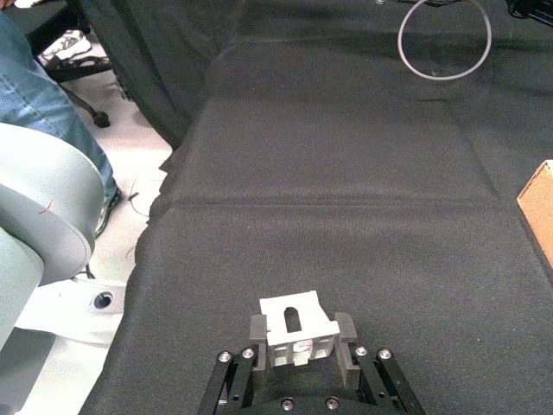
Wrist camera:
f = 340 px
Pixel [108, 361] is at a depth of 8 inches.
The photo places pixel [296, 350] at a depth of 6 inches.
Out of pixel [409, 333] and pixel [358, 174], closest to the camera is pixel [409, 333].
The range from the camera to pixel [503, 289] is 8 inches.
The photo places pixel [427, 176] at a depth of 11 inches.
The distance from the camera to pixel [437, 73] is 14 inches.
